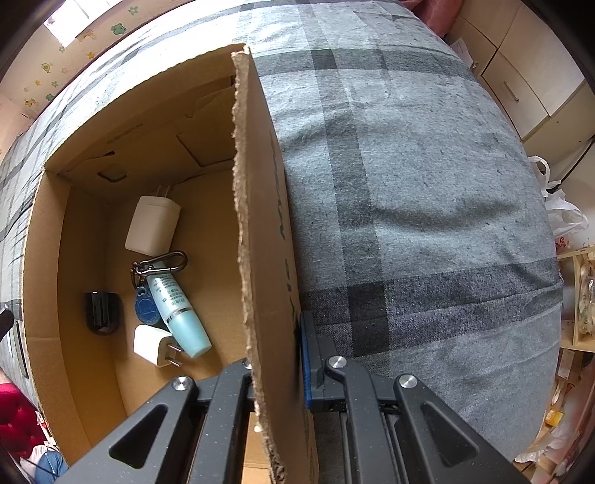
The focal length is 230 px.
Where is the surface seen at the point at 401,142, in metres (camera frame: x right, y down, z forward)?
(0.098, -0.105, 0.172)

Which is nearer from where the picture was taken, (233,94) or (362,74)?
(233,94)

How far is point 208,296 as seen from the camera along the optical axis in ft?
0.564

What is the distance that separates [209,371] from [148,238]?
11.9 cm

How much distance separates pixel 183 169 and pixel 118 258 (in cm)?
11.7

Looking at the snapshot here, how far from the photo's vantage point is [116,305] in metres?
0.172

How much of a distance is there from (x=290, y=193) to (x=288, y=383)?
0.140m

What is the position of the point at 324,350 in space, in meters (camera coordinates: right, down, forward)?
(0.013, 0.039, 0.090)

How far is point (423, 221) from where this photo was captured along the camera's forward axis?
0.161 meters

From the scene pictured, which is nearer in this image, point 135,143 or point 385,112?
point 135,143

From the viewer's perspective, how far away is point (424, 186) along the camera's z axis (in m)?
0.163

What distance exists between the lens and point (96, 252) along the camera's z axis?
180 mm

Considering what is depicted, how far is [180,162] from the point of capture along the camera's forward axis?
6.60 inches

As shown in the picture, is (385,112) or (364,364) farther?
(385,112)

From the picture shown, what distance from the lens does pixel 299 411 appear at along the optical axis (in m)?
0.089

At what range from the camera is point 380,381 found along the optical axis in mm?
71

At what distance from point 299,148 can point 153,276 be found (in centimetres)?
16.3

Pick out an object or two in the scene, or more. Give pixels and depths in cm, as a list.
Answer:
- blue tube (178, 309): 14.9 cm
- key fob (145, 306): 16.0 cm
